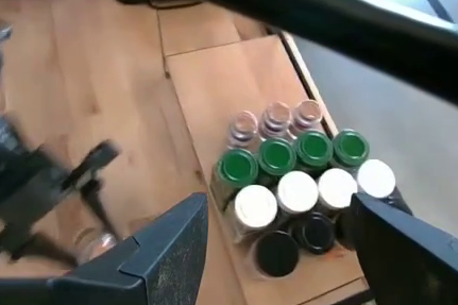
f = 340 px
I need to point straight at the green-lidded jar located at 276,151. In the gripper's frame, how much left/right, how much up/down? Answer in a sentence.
The alignment correction needed for the green-lidded jar located at 276,151 in the gripper frame is 0.8 inches to the right and 3.3 inches down.
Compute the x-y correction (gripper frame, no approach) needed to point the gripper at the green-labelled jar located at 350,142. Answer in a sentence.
Aligning the claw with the green-labelled jar located at 350,142 in the gripper frame takes 4.3 inches to the right and 3.2 inches down.
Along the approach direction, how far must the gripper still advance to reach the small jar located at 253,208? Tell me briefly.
Around 8.4 inches to go.
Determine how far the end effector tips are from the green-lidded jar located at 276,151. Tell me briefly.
Close to 10.9 inches.
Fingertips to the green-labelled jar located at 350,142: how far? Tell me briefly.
About 12.4 inches.
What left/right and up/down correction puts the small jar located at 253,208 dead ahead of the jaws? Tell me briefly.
Approximately 0.2 inches to the left and 5.0 inches down.
